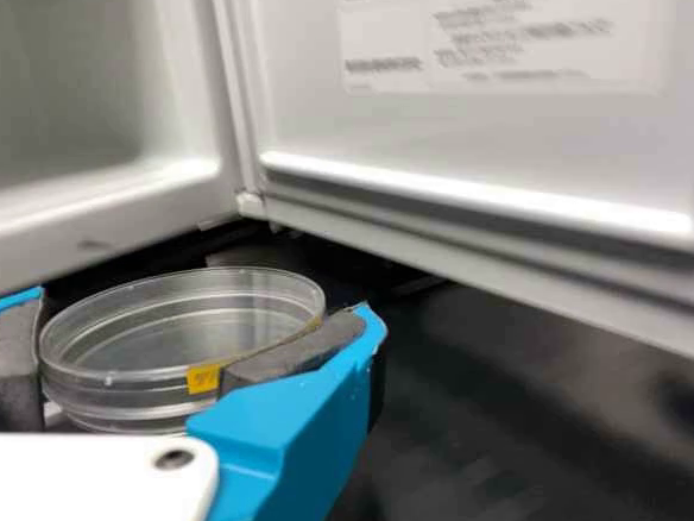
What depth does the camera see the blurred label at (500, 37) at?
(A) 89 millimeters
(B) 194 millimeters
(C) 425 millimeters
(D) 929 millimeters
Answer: B
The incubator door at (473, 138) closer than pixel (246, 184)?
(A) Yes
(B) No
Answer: A
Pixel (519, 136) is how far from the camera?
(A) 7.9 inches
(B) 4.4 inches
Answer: A
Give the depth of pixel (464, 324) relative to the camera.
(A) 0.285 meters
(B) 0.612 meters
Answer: A
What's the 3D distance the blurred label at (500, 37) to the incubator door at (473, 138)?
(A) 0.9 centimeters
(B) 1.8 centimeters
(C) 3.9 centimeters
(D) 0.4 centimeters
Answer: C
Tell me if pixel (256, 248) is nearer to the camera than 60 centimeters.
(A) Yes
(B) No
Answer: A
